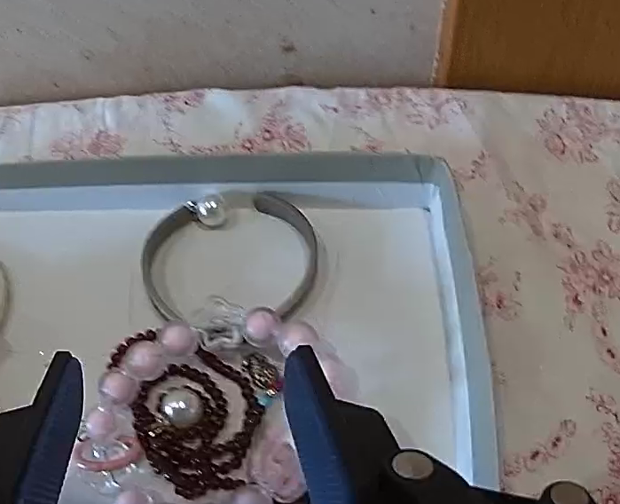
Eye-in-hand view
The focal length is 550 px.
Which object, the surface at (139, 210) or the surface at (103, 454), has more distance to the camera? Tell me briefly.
The surface at (139, 210), I'd say.
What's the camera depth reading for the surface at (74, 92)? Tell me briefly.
Approximately 29.5 cm.
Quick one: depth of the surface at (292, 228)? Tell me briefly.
I'd estimate 22.1 cm.
